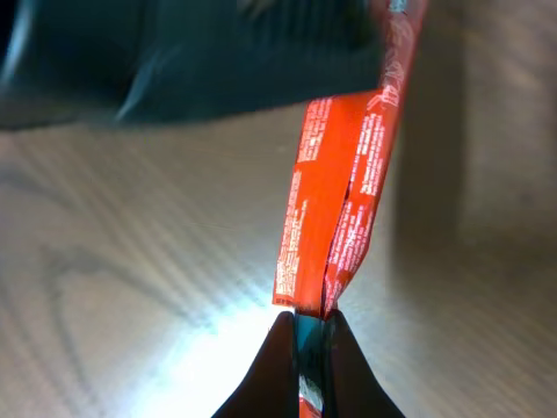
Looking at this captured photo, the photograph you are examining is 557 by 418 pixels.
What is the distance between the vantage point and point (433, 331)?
16.4 cm

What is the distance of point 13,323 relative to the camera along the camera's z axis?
0.232 m

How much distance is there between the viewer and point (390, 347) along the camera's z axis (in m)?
0.168

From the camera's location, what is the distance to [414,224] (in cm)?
17.2

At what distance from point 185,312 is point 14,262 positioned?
0.117 metres

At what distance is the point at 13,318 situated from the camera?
23.3 centimetres

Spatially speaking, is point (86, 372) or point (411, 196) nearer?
point (411, 196)

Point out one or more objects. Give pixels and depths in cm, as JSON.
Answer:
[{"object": "thin orange-red foil sachet", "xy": [332, 199], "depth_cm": 9.8}]

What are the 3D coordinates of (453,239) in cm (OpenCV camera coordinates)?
(8.0, 1.4, 16.6)

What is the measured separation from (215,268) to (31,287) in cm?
11.8

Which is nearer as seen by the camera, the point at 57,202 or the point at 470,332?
the point at 470,332

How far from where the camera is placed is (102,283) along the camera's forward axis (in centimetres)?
21.8

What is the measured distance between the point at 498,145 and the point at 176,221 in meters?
0.165

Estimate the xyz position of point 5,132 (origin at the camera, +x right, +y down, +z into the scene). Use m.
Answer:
(-0.173, -0.048, 0.252)

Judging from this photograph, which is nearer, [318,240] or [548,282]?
[318,240]

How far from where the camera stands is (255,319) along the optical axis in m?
0.189

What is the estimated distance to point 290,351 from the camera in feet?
0.239
